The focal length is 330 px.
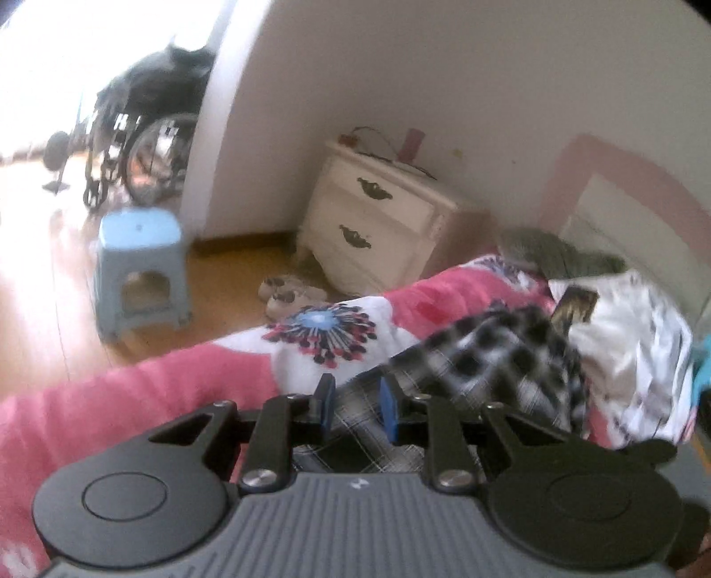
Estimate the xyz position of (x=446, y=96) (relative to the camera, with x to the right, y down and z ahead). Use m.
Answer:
(0.376, -0.898, 1.206)

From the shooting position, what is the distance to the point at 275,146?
1.155 metres

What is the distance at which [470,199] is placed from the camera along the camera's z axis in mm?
1218

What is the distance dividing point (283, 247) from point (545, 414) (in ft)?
4.381

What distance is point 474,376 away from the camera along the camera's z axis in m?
0.335

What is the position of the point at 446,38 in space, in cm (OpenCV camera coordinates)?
(38.7, -119.0, 110.2)

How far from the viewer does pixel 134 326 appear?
773 mm

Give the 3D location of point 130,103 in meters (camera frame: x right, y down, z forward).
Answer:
(-0.988, -0.856, 0.968)

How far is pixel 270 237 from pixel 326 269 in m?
0.337

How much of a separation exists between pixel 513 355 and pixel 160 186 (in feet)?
5.589

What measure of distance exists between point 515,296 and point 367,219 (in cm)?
62.9

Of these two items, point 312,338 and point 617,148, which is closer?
point 312,338

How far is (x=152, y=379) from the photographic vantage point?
206 mm

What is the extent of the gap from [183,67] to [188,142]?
0.371 meters

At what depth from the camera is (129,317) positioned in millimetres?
754

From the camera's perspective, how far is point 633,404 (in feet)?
1.357

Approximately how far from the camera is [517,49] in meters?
0.946

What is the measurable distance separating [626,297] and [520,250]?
0.360m

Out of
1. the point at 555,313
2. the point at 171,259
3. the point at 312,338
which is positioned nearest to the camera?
the point at 312,338

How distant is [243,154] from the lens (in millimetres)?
1095

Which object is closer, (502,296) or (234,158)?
(502,296)

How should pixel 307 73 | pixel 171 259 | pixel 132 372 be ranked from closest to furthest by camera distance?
pixel 132 372, pixel 171 259, pixel 307 73
